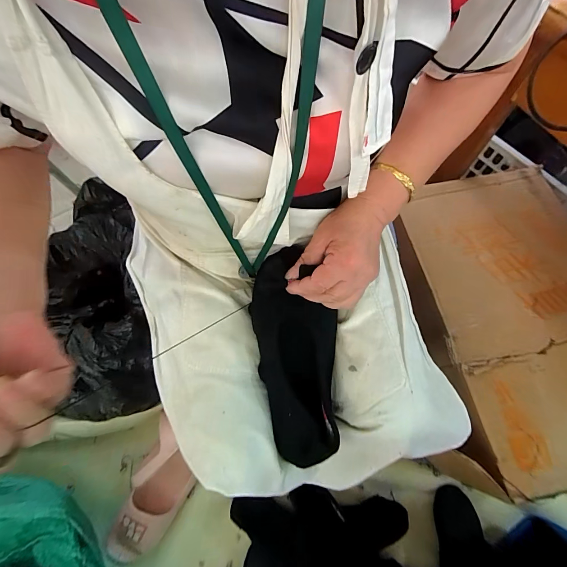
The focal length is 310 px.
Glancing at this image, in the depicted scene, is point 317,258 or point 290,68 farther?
point 317,258

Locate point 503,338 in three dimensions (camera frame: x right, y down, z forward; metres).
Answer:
(0.427, 0.106, 0.587)

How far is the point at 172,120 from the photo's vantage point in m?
0.19

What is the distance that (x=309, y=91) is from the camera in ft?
0.60

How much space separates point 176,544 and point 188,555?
0.110 ft

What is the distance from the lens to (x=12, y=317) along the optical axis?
0.22 m

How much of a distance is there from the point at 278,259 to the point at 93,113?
8.35 inches

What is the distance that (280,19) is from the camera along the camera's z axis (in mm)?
154

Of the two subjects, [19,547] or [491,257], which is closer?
[491,257]

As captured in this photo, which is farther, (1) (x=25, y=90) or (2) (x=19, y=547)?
(2) (x=19, y=547)

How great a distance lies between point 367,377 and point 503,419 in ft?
0.98

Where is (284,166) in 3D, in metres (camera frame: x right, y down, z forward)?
(0.001, -0.084, 0.220)

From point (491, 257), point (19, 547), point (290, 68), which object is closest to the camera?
point (290, 68)

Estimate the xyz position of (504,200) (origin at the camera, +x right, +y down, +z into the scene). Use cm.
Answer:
(43.3, -16.3, 58.8)

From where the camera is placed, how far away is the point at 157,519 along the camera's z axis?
26.41 inches

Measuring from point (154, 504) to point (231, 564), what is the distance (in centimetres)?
21.0

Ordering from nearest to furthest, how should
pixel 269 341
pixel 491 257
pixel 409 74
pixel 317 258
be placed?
pixel 409 74 < pixel 317 258 < pixel 269 341 < pixel 491 257

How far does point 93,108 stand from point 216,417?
0.31 metres

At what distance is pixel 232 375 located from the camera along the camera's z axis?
372 millimetres

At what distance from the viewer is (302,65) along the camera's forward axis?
6.72 inches

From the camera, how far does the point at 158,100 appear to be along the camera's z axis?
0.591 ft

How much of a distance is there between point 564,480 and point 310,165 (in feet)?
1.89

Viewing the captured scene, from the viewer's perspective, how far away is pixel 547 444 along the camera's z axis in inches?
17.74
